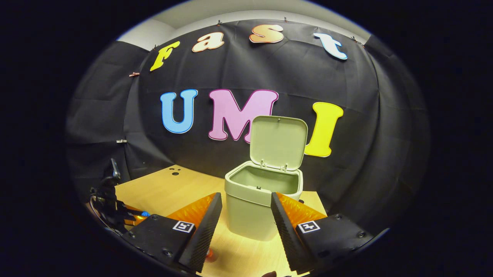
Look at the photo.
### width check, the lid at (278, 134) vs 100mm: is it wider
Yes.

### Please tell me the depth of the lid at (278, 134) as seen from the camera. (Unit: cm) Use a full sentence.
In camera coordinates, the lid at (278, 134) has a depth of 40.3cm.

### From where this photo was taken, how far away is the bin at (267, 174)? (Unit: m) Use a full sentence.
The distance between the lens and the bin at (267, 174) is 0.453m.

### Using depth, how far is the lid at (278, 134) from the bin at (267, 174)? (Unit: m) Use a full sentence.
The bin at (267, 174) lies at a distance from the lid at (278, 134) of about 0.179m.

